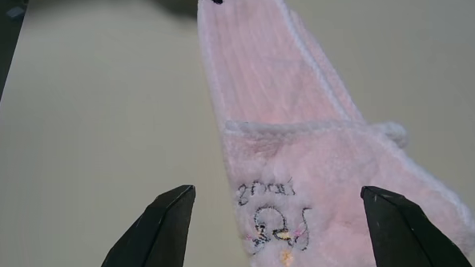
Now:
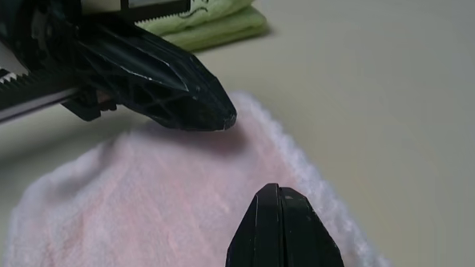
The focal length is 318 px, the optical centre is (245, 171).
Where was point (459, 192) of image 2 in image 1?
[420, 111]
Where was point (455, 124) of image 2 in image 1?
[441, 78]
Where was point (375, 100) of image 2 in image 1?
[394, 50]
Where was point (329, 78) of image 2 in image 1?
[368, 27]
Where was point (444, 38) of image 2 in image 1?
[474, 22]
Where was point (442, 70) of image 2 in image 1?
[456, 44]
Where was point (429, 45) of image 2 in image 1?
[458, 24]
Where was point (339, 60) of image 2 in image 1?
[381, 17]
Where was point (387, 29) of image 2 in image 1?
[432, 4]
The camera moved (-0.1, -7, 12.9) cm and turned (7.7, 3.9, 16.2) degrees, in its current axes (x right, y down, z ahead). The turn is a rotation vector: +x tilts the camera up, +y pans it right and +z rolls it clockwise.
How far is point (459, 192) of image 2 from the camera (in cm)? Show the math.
In image 1: (420, 111)
Lens distortion: small
Corrected for the turn = (420, 111) rotated by (-7.7, -3.9, -16.2) degrees = (373, 114)
Parallax in x = 373 - 459 = -86 px
Pixels from centre = 373 - 245 = 128 px
Depth = (focal length · move right - pixels from centre · move ahead) / parallax = (318 · (-0.1) - 128 · 12.9) / (-86) = (-31.8 - 1651.2) / (-86) = -1683 / (-86) = 19.6 cm
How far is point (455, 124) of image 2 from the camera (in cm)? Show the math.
In image 1: (441, 78)
Lens distortion: small
Corrected for the turn = (441, 78) rotated by (-7.7, -3.9, -16.2) degrees = (381, 81)
Parallax in x = 381 - 455 = -74 px
Pixels from centre = 381 - 245 = 136 px
Depth = (focal length · move right - pixels from centre · move ahead) / parallax = (318 · (-0.1) - 136 · 12.9) / (-74) = (-31.8 - 1754.4) / (-74) = -1786.2 / (-74) = 24.1 cm
